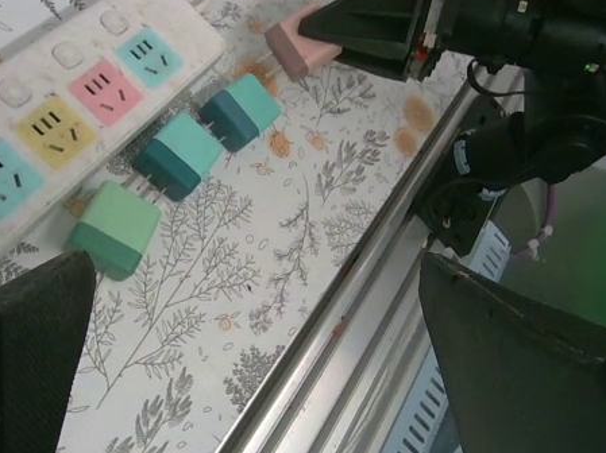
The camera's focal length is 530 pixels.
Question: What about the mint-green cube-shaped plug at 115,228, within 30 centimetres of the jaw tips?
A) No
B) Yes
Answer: B

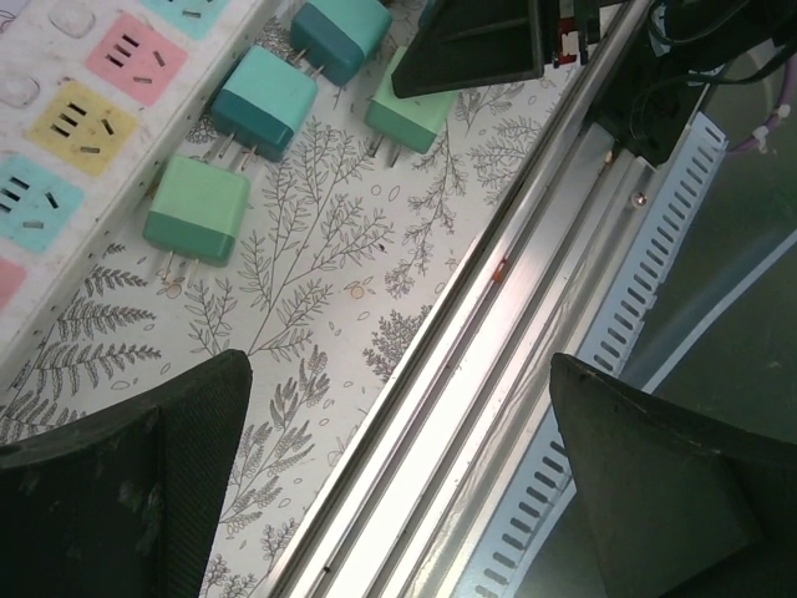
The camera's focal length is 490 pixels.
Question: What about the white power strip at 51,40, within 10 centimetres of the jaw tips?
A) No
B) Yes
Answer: A

